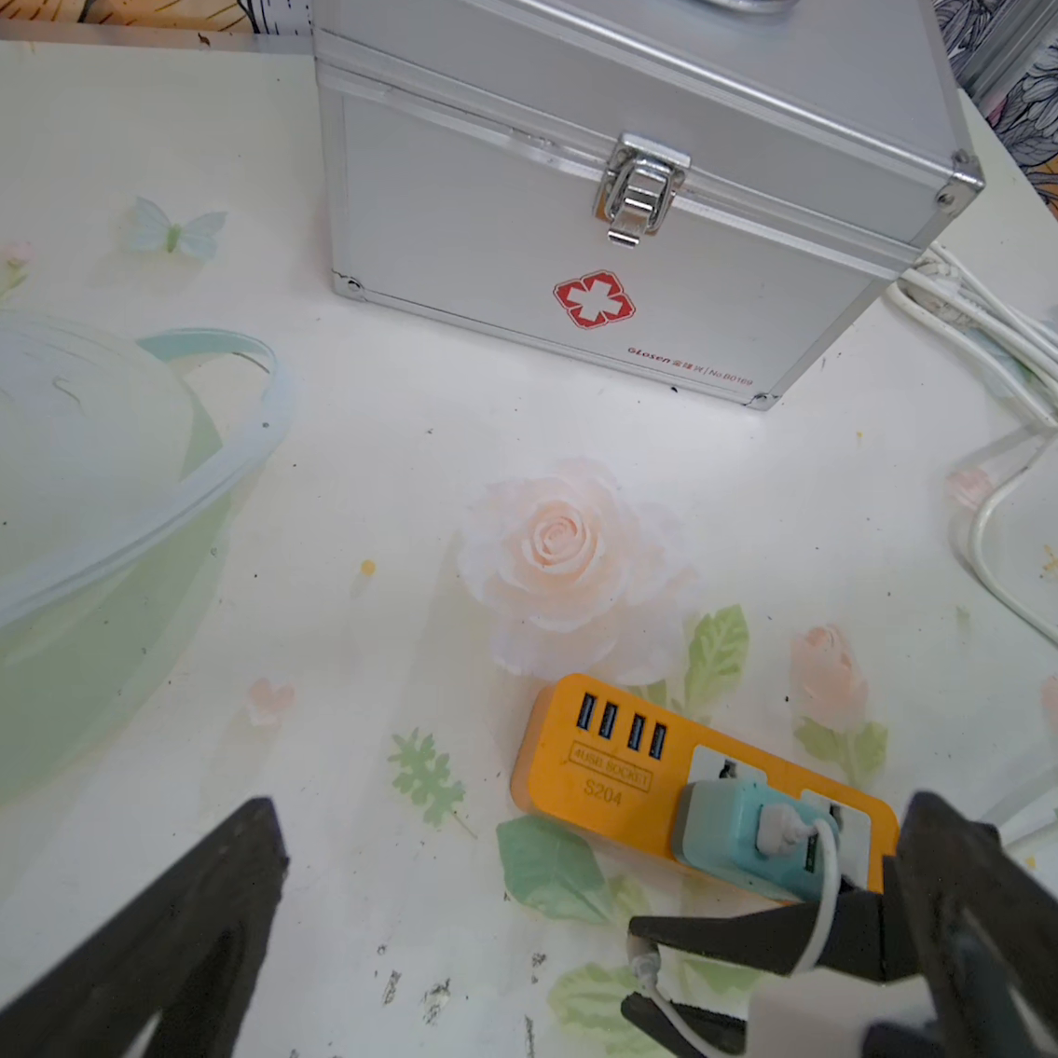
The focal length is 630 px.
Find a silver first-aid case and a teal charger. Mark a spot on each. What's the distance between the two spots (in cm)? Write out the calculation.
Silver first-aid case: pixel (624, 184), depth ~ 24.8 cm
Teal charger: pixel (749, 831), depth ~ 20.8 cm
Difference across the image ~ 22.2 cm
Depth difference = 24.8 - 20.8 = 4.0 cm
Total distance = sqrt(difference across the image**2 + depth difference**2) = sqrt(22.2**2 + 4.0**2) = 22.6 cm
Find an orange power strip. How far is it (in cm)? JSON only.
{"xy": [600, 762], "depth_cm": 24.3}
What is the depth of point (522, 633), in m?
0.285
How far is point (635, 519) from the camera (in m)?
0.326
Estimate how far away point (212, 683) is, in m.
0.241
